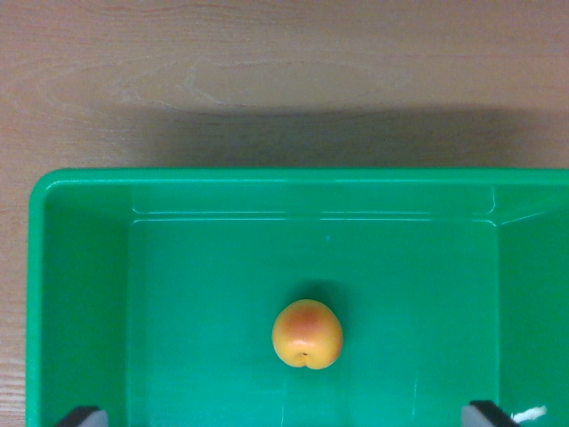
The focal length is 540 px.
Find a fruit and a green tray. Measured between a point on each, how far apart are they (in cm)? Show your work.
Fruit: pixel (307, 329), depth: about 45.3 cm
Green tray: pixel (164, 270), depth: about 51.2 cm
Offset across the image: about 13.9 cm
Depth offset = 51.2 - 45.3 = 5.9 cm
Distance = sqrt(offset across the image^2 + depth offset^2) = sqrt(13.9^2 + 5.9^2) = 15.1 cm
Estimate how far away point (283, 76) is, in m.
0.515
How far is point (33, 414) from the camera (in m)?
0.380
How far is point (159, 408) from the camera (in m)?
0.509
